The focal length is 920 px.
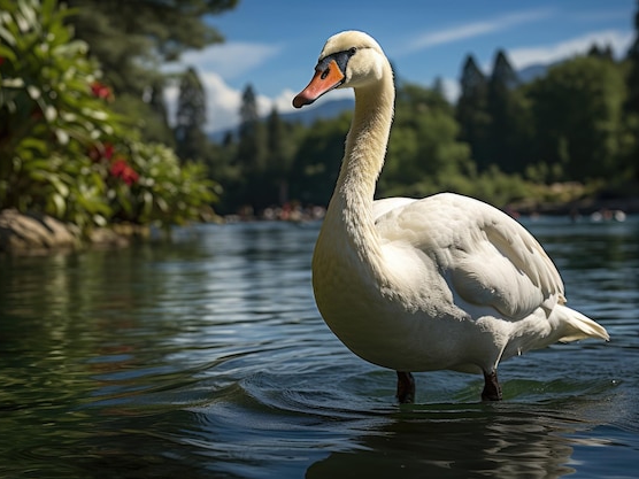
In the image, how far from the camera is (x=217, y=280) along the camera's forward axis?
12.4 meters

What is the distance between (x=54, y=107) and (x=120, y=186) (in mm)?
6530

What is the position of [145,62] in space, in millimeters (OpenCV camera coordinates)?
(-5955, -6054, 31374)

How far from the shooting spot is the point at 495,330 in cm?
451

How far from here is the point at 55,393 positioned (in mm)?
4842

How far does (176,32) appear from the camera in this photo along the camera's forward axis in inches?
1185

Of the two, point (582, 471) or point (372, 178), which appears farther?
point (372, 178)

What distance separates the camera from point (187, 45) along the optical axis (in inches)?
1224

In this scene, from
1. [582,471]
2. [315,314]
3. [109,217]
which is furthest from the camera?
[109,217]

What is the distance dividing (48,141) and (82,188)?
44.7 inches

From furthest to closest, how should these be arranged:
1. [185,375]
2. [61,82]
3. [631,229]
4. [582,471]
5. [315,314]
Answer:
[631,229] > [61,82] > [315,314] > [185,375] > [582,471]

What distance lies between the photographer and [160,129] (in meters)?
47.4

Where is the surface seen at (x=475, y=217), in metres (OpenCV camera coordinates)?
(0.79, -0.11, 4.66)

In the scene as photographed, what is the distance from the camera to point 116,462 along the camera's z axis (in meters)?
3.40

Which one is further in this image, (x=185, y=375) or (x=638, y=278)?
(x=638, y=278)

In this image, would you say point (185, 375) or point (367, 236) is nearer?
point (367, 236)

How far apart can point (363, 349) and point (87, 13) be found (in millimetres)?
25147

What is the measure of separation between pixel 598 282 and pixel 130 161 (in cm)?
1507

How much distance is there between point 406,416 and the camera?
421cm

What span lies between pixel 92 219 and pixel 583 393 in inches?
665

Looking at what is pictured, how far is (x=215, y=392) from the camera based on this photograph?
16.1ft

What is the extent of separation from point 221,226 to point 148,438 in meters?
55.2

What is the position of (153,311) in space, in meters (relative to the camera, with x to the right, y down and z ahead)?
(-1.58, 0.69, 8.70)
